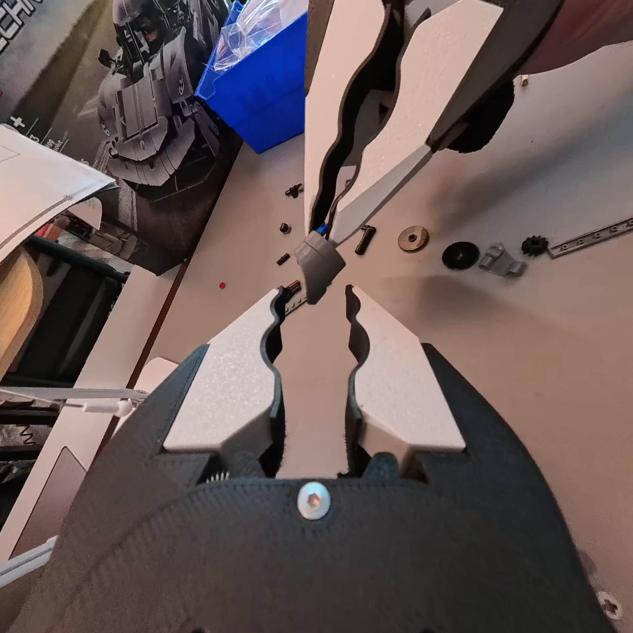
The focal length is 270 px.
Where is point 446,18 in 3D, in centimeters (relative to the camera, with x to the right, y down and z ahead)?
(4.5, -10.4, 9.3)

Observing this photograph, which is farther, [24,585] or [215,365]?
[24,585]

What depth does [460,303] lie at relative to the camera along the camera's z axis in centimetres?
18.9

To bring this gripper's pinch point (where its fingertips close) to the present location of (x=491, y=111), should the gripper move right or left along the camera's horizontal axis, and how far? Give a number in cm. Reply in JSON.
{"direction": "right", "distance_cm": 7.7}

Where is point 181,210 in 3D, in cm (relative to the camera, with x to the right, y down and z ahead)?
(-19.6, -15.4, 38.5)

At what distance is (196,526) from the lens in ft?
0.151

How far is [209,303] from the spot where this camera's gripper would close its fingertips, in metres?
0.229

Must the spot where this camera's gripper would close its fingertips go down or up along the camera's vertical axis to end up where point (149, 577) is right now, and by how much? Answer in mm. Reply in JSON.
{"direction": "down", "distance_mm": 55}

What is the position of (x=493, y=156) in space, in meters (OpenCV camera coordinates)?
(0.144, -0.130, 0.216)

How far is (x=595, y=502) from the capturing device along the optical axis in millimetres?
127

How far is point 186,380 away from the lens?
0.259ft

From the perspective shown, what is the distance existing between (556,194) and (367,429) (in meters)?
0.222

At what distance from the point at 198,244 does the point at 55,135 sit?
17.6 cm

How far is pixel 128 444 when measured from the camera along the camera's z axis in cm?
6.2

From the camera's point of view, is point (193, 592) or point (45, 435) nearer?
point (193, 592)

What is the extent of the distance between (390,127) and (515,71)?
0.142ft

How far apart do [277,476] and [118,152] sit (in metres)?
0.396

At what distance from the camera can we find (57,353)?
948mm

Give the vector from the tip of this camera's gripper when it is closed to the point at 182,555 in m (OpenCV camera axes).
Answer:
(-0.022, 0.054, -0.109)

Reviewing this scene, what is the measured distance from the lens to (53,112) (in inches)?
10.56

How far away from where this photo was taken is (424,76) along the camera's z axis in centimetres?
10.0

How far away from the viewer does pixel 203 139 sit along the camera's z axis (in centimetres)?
39.6

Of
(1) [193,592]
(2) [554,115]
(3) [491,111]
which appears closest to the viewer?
(1) [193,592]

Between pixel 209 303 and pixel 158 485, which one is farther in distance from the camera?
pixel 209 303

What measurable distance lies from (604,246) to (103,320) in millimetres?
1357

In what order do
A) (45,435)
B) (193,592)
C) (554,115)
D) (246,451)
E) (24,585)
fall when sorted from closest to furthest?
1. (193,592)
2. (246,451)
3. (554,115)
4. (24,585)
5. (45,435)
